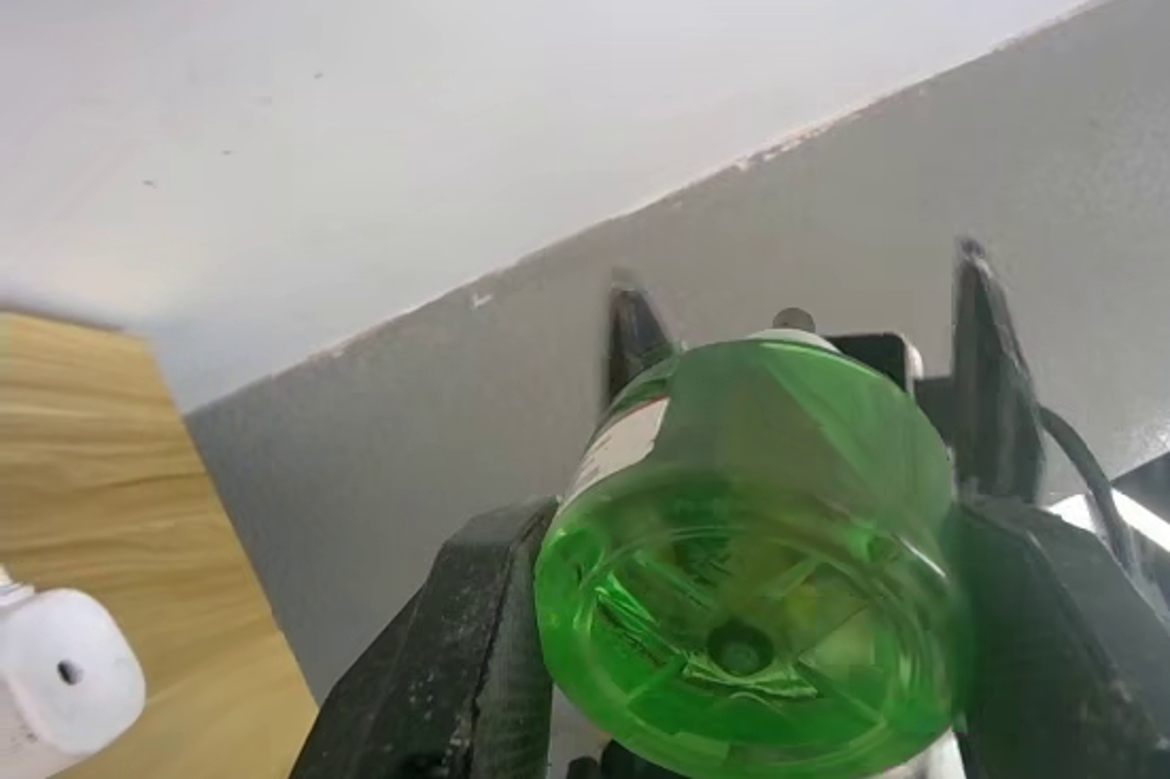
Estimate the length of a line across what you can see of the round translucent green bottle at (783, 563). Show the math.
Physical size: about 3.9 cm
Edges: (535, 590), (946, 546)
Size in pixels = sqrt((946 - 535)^2 + (590 - 546)^2) = 413 px
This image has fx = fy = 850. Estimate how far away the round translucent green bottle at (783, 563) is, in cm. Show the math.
Depth = focal length * physical size / size in pixels = 850 * 3.9 / 413 = 8.0 cm
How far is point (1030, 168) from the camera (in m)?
0.727
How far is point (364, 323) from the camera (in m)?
0.674
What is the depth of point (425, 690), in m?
0.065
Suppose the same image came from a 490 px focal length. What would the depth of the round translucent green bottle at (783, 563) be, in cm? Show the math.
Depth = focal length * physical size / size in pixels = 490 * 3.9 / 413 = 4.6 cm
